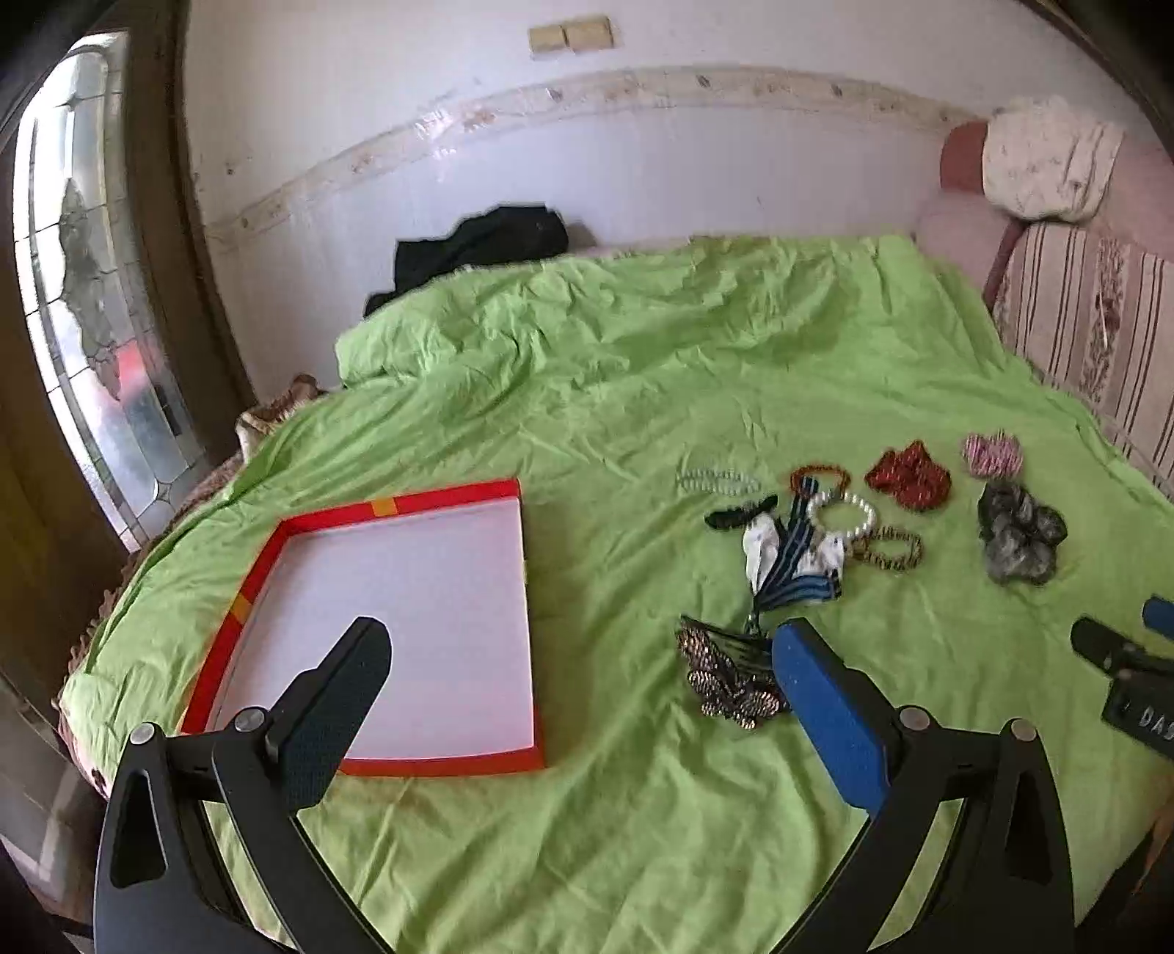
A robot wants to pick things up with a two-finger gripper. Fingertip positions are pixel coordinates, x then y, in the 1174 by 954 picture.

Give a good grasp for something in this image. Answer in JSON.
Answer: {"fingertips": [[861, 475], [936, 521]]}

